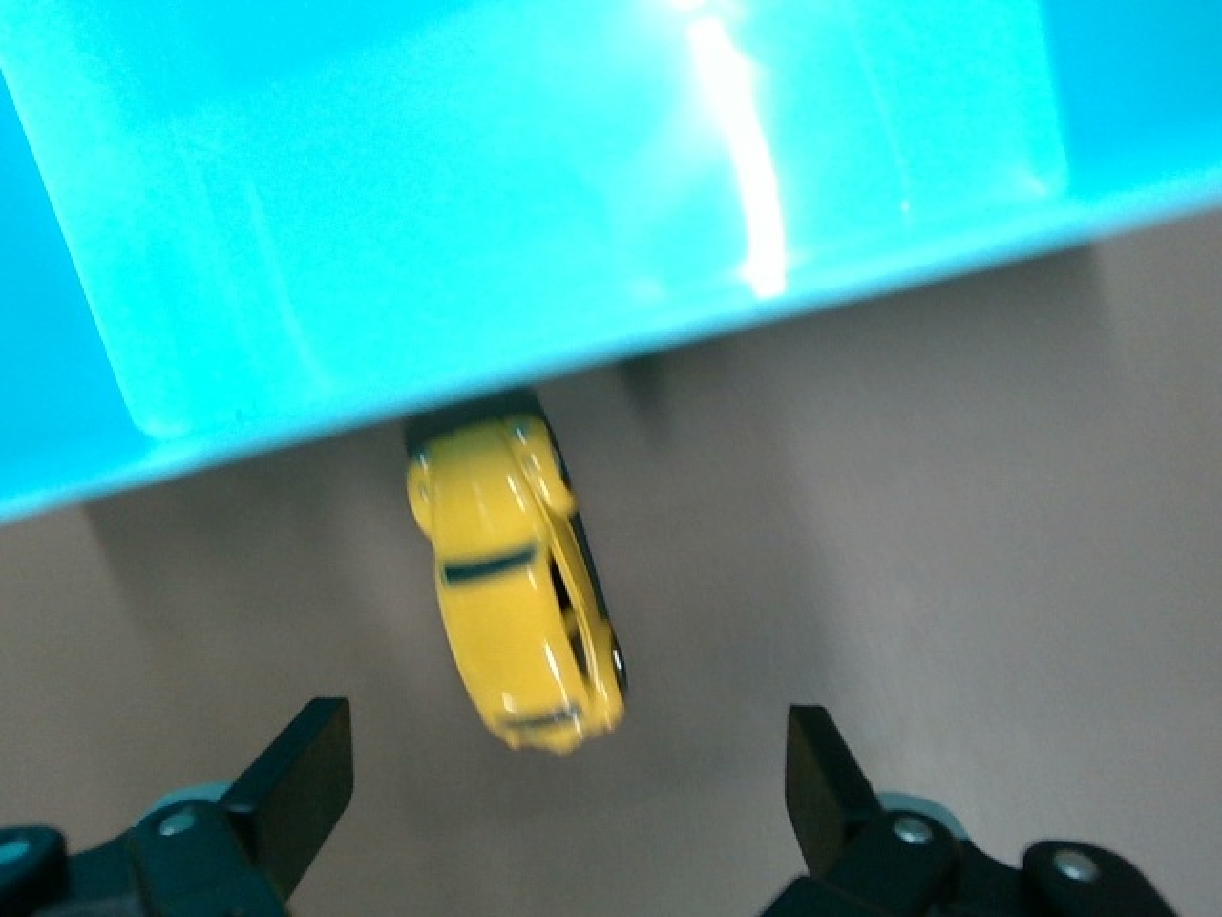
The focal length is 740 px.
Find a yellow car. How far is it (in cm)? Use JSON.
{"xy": [489, 495], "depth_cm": 21.7}
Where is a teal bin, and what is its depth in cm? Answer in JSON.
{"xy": [294, 220], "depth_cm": 23.0}
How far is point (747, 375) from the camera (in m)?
0.224
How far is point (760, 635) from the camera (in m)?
0.241
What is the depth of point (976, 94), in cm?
20.3
